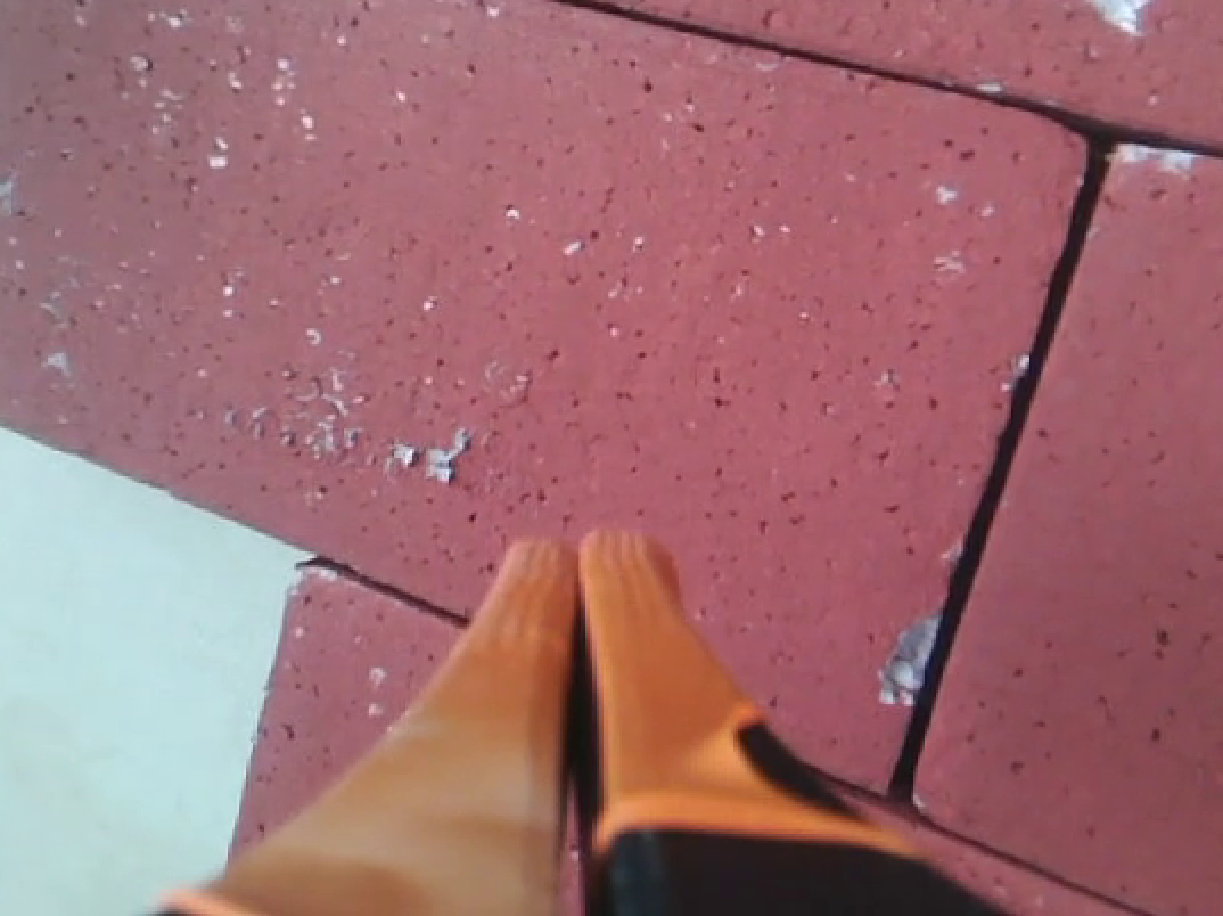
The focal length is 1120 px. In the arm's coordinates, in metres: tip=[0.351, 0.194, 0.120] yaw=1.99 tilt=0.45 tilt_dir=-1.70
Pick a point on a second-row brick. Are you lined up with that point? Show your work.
Second-row brick: at (524, 256)
Going straight down, the gripper lands at: (761, 446)
Gap right in the image ≈ -0.047 m
Gap up in the image ≈ 0.032 m
Image right, in the arm's axes = (cos(yaw), sin(yaw)) = (cos(1.99), sin(1.99)) = (-0.407, 0.913)
Image up, in the arm's axes = (-sin(yaw), cos(yaw)) = (-0.913, -0.407)
Move = gap right * image right + gap up * image up = -0.047 * (-0.407, 0.913) + 0.032 * (-0.913, -0.407) = (-0.010, -0.056) m
Goal = tip + move = (0.351, 0.194) + (-0.010, -0.056) = (0.341, 0.138) m
Length of the move = sqrt((-0.010)^2 + (-0.056)^2) = 0.057 m
Lined up (within 0.02 m)? 0.057 >= 0.02, so no
